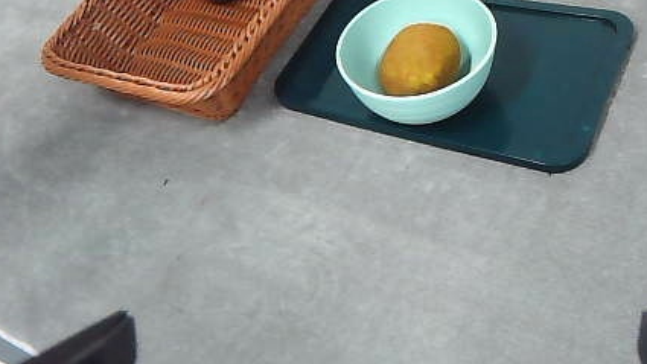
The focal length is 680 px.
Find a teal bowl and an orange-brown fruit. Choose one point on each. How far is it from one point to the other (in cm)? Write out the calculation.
Teal bowl: pixel (465, 87), depth ≈ 48.0 cm
Orange-brown fruit: pixel (420, 57), depth ≈ 51.1 cm
Offset across the image ≈ 3.9 cm
Depth offset = 51.1 − 48.0 = 3.1 cm
Distance = √(offset across the image² + depth offset²) = √(3.9² + 3.1²) = 5.0 cm
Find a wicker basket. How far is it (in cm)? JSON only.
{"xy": [163, 49], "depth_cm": 64.4}
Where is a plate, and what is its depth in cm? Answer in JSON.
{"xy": [557, 95], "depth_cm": 52.0}
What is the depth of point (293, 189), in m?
0.522
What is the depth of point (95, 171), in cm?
57.6
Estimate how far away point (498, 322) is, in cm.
42.5
